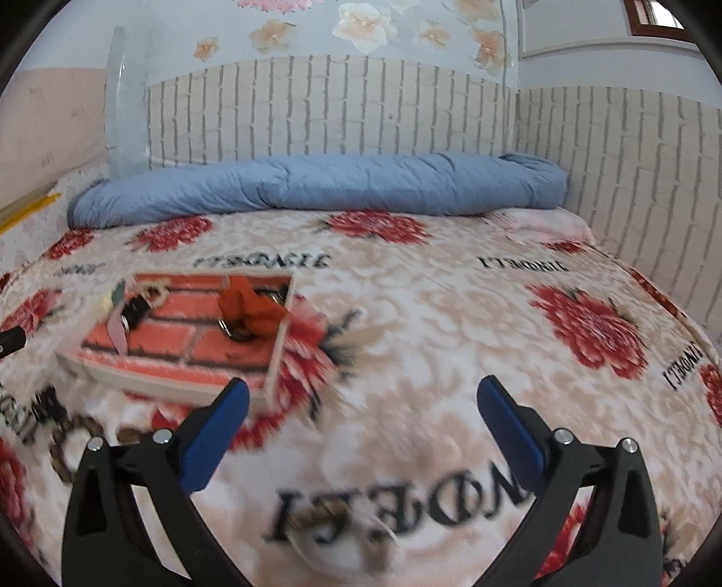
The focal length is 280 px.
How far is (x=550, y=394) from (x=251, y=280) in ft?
1.46

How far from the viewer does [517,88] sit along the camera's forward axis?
94.7 cm

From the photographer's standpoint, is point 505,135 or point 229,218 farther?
point 505,135

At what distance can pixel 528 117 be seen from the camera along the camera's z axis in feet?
3.10

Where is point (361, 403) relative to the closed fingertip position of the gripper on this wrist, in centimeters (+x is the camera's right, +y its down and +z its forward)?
(-0.2, 6.8, 12.8)

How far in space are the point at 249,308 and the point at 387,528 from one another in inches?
9.50

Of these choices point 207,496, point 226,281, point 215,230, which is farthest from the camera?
point 215,230

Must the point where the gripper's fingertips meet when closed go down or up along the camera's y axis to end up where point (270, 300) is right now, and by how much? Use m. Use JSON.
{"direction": "up", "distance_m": 0.031}

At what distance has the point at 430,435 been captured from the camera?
0.22m

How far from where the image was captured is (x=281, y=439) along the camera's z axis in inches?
8.44

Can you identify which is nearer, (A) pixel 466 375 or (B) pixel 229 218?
(A) pixel 466 375

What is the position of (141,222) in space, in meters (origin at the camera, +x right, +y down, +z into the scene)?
(-0.754, -0.251, 0.705)

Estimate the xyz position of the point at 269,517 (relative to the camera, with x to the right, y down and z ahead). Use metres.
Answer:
(-0.069, 0.164, 0.150)

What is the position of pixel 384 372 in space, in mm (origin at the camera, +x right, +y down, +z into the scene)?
(25, 82, 291)

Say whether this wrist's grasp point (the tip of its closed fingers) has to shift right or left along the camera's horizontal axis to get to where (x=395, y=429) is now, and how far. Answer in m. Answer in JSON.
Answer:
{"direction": "right", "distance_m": 0.029}

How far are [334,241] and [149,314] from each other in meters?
0.39

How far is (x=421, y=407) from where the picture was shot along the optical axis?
0.817 feet

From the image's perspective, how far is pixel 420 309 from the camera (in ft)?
1.27

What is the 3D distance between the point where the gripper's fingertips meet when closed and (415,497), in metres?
0.13

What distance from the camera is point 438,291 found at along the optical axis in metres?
0.43

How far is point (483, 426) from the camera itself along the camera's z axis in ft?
0.74

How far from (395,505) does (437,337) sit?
8.43 inches

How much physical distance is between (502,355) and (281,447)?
27.0 centimetres

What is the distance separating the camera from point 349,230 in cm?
65.9

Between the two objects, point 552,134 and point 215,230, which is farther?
point 552,134

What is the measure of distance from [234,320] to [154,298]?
206 mm

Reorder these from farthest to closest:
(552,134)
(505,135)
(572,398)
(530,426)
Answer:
1. (505,135)
2. (552,134)
3. (572,398)
4. (530,426)
